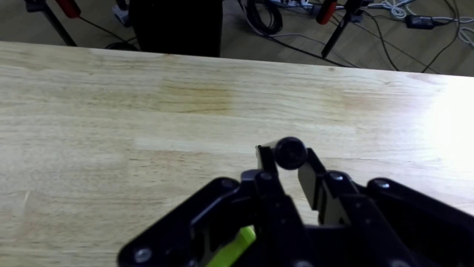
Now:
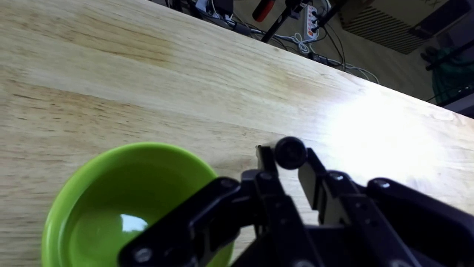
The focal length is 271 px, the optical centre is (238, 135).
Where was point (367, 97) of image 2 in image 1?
[450, 96]
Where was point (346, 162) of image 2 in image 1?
[414, 178]
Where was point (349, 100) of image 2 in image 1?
[422, 105]
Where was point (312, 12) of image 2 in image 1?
out of view
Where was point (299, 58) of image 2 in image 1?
[358, 71]
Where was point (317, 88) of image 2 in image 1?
[379, 101]
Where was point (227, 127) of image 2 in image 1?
hidden
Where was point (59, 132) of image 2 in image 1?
[157, 182]
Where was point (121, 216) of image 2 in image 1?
hidden
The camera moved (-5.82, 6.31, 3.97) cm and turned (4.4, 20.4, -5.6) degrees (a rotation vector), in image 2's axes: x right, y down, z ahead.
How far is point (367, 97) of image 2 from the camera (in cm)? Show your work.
In image 1: (450, 96)
Lens distortion: small
Without the rotation = (450, 96) rotated by (-4.4, -20.4, 5.6) degrees = (325, 135)
Disparity in x = 325 - 367 = -42 px
Pixels from centre = 325 - 238 = 87 px
Depth = (focal length · move right - pixels from centre · move ahead) / disparity = (271 · (-5.82) - 87 · 3.97) / (-42) = (-1577.22 - 345.39) / (-42) = -1922.61 / (-42) = 45.8 cm
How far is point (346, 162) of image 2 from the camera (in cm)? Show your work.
In image 1: (414, 178)
Lens distortion: small
Without the rotation = (414, 178) rotated by (-4.4, -20.4, 5.6) degrees = (295, 203)
Disparity in x = 295 - 346 = -51 px
Pixels from centre = 295 - 238 = 57 px
Depth = (focal length · move right - pixels from centre · move ahead) / disparity = (271 · (-5.82) - 57 · 3.97) / (-51) = (-1577.22 - 226.29) / (-51) = -1803.51 / (-51) = 35.4 cm
